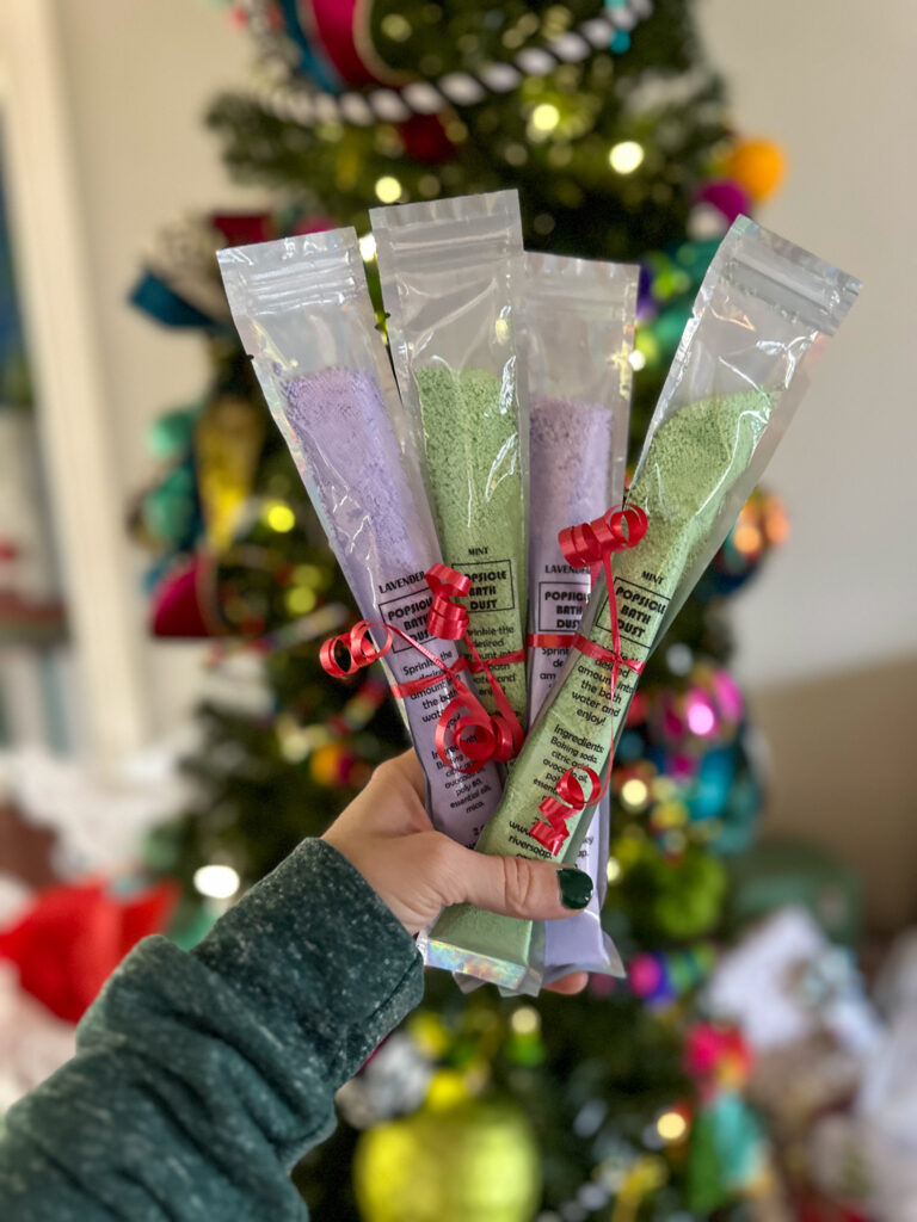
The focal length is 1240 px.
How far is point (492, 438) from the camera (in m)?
0.431
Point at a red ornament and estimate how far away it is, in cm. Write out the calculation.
Location: (186, 603)
Endpoints: (179, 637), (198, 554)
Size in the image = sqrt((198 - 179)^2 + (637 - 554)^2) = 85 px
True size: about 5.9 cm
Distance = focal length * true size / size in the image = 1240 * 5.9 / 85 = 86.1 cm
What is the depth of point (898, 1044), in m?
1.026
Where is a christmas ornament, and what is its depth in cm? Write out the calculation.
Location: (226, 463)
Endpoints: (216, 553), (234, 395)
Size in the image = sqrt((234 - 216)^2 + (553 - 395)^2) = 159 px
True size: about 11.0 cm
Distance = focal length * true size / size in the image = 1240 * 11.0 / 159 = 85.8 cm
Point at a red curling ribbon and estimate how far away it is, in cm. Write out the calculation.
Location: (598, 559)
Endpoints: (557, 855), (613, 510)
Size in the image = sqrt((613 - 557)^2 + (855 - 510)^2) = 350 px
True size: about 11.7 cm
Distance = focal length * true size / size in the image = 1240 * 11.7 / 350 = 41.5 cm
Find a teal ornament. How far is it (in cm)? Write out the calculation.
Location: (171, 507)
Endpoints: (164, 543), (182, 467)
Size in the image = sqrt((182 - 164)^2 + (543 - 467)^2) = 78 px
True size: about 5.7 cm
Distance = focal length * true size / size in the image = 1240 * 5.7 / 78 = 90.6 cm
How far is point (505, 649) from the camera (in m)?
0.435
